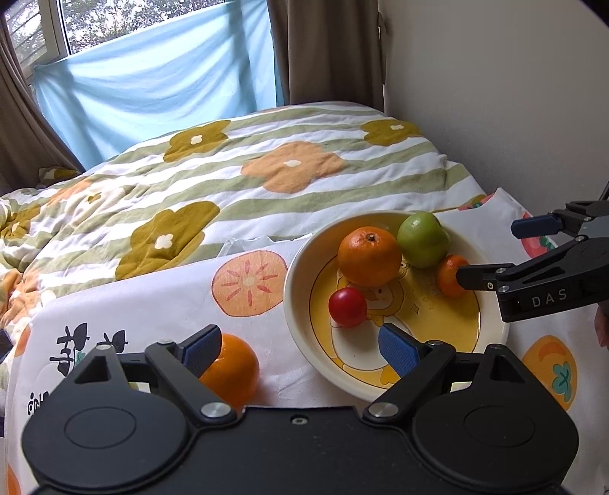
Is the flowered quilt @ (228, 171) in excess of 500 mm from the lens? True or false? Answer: true
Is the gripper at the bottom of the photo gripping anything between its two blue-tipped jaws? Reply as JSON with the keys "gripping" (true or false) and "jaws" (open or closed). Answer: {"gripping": false, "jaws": "open"}
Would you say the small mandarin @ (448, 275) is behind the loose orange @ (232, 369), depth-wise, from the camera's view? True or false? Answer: true
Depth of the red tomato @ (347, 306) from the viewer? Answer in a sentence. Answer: That's 225 mm.
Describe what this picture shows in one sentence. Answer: Black grippers with blue tips reach towards a bowl of round fruit on a fruit-patterned white cloth, with another orange lying beside the bowl and a bed with a striped, flowered cover in front of a window behind.
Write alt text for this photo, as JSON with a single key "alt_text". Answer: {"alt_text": "Two black grippers with blue tips near a cream and yellow bowl of fruit on a white patterned cloth, with a bed in the background."}
